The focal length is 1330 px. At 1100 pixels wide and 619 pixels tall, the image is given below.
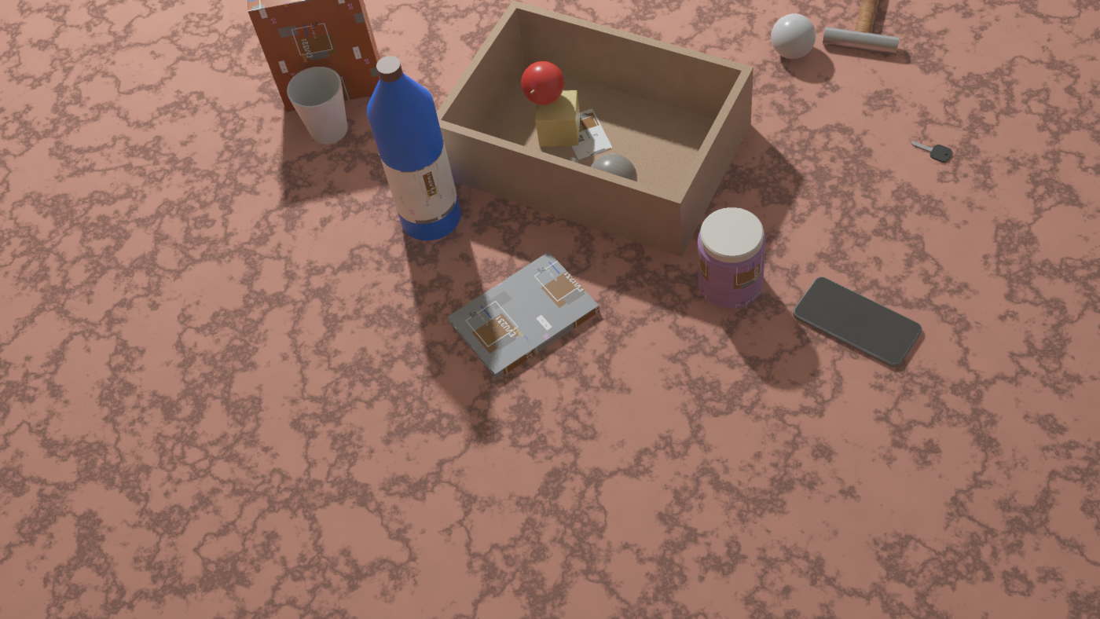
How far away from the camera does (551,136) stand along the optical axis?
6.367ft

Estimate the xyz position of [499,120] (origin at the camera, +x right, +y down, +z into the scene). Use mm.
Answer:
(-76, -285, 2000)

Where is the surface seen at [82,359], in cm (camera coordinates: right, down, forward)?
(-64.7, 6.9, 183.5)

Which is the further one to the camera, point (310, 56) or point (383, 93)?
point (310, 56)

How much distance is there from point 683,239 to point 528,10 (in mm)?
433

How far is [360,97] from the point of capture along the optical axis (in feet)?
6.742

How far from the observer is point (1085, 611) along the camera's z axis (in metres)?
1.507

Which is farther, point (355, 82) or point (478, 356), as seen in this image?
point (355, 82)

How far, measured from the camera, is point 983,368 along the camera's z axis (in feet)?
5.550

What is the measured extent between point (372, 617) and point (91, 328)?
2.020 ft

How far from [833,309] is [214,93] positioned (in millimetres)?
1023

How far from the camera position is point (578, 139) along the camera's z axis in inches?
77.16

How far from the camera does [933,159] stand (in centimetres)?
188.4

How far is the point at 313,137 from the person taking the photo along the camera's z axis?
6.590 feet

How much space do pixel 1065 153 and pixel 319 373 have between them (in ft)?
3.552

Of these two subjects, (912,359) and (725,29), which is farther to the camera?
(725,29)

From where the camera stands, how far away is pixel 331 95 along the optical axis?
6.578 ft
